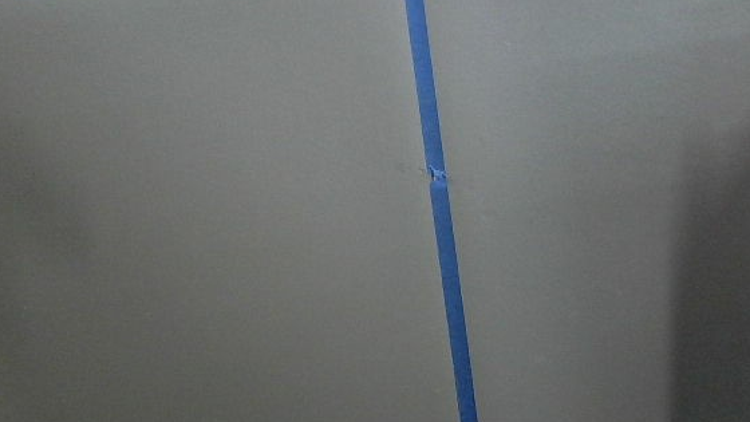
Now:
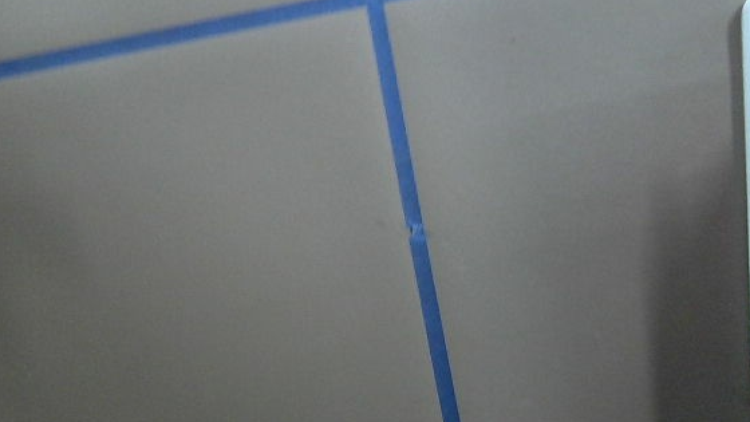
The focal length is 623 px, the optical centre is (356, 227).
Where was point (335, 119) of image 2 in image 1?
[358, 55]
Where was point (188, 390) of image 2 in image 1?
[191, 333]
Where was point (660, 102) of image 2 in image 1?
[699, 54]
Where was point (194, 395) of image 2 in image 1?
[198, 339]
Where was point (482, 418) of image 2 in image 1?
[495, 374]
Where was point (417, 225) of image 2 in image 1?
[438, 171]
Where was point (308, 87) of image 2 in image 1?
[332, 19]
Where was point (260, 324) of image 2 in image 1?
[270, 268]
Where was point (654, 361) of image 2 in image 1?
[674, 323]
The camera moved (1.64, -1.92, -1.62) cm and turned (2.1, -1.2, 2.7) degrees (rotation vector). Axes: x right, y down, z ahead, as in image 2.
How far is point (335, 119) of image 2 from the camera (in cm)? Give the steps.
In image 1: (358, 55)
Lens distortion: small
Without the rotation = (358, 55) rotated by (-2.1, 1.2, -2.7) degrees = (363, 79)
Shift in y = 79 - 119 = -40 px
Pixels from centre = 79 - 227 = -148 px
Depth = (focal length · move down - pixels from centre · move ahead) / shift = (623 · (-1.92) - (-148) · (-1.62)) / (-40) = (-1196.16 - 239.76) / (-40) = -1435.92 / (-40) = 35.9 cm
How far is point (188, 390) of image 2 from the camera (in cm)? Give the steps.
In image 1: (191, 333)
Lens distortion: small
Without the rotation = (191, 333) rotated by (-2.1, 1.2, -2.7) degrees = (209, 363)
Shift in y = 363 - 390 = -27 px
Pixels from centre = 363 - 227 = 136 px
Depth = (focal length · move down - pixels from centre · move ahead) / shift = (623 · (-1.92) - 136 · (-1.62)) / (-27) = (-1196.16 - (-220.32)) / (-27) = -975.84 / (-27) = 36.1 cm
